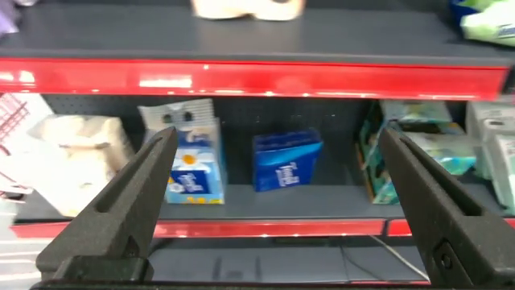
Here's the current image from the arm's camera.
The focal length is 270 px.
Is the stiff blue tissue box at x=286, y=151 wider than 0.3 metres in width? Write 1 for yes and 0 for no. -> 0
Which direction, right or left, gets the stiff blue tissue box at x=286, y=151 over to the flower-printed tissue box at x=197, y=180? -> left
